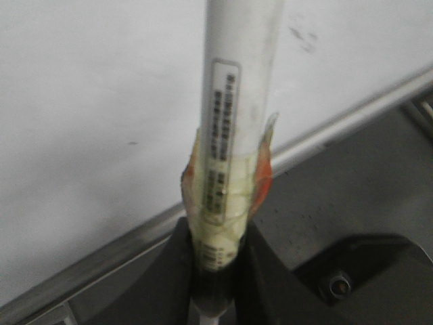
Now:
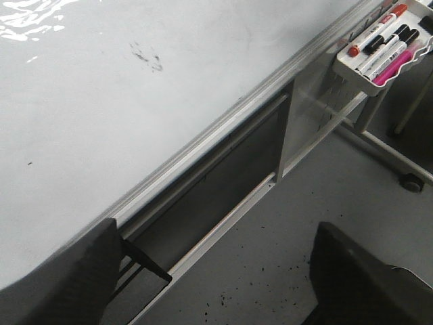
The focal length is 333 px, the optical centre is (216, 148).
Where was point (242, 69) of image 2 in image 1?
[397, 60]
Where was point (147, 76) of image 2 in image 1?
[293, 58]
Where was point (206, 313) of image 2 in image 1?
hidden
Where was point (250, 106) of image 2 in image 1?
[387, 106]
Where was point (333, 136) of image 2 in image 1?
hidden
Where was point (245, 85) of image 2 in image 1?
[391, 80]
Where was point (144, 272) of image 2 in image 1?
hidden
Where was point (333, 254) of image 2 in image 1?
on the gripper
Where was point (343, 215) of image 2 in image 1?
[374, 183]
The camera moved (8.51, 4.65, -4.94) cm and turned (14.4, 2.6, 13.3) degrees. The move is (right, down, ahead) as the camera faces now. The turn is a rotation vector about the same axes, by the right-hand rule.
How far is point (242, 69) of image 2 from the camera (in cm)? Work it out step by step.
In image 1: (397, 60)
Lens distortion: small
Without the rotation = (397, 60) rotated by (-14.4, -2.6, -13.3) degrees = (356, 111)
Shift in x = 356 - 242 = 114 px
Pixels from centre = 356 - 216 = 140 px
Depth = (focal length × move right - pixels from centre × move ahead) / shift = (333 × 8.51 - 140 × (-4.94)) / 114 = (2833.83 - (-691.6)) / 114 = 3525.43 / 114 = 30.9 cm
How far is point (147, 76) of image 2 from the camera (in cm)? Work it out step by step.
In image 1: (293, 58)
Lens distortion: small
Without the rotation = (293, 58) rotated by (-14.4, -2.6, -13.3) degrees = (262, 131)
Shift in x = 262 - 147 = 115 px
Pixels from centre = 262 - 216 = 46 px
Depth = (focal length × move right - pixels from centre × move ahead) / shift = (333 × 8.51 - 46 × (-4.94)) / 115 = (2833.83 - (-227.24)) / 115 = 3061.07 / 115 = 26.6 cm
